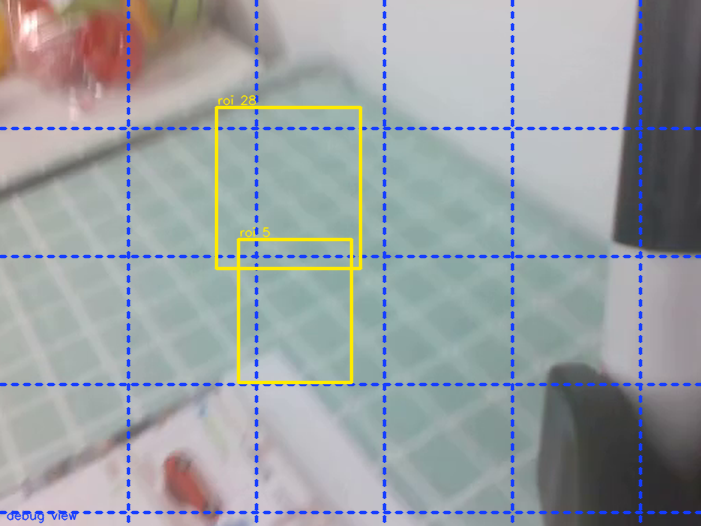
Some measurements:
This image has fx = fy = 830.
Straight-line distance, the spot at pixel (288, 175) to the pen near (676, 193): 0.669m.
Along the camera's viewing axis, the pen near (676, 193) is 0.099m out.
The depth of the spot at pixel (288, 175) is 0.758m.
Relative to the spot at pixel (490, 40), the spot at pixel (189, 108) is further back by 0.235m.
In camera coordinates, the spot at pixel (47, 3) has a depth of 0.978m.
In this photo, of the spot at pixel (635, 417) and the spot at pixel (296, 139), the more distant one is the spot at pixel (296, 139).
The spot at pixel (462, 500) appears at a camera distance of 0.466m.
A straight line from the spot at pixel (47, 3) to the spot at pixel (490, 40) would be 0.585m long.
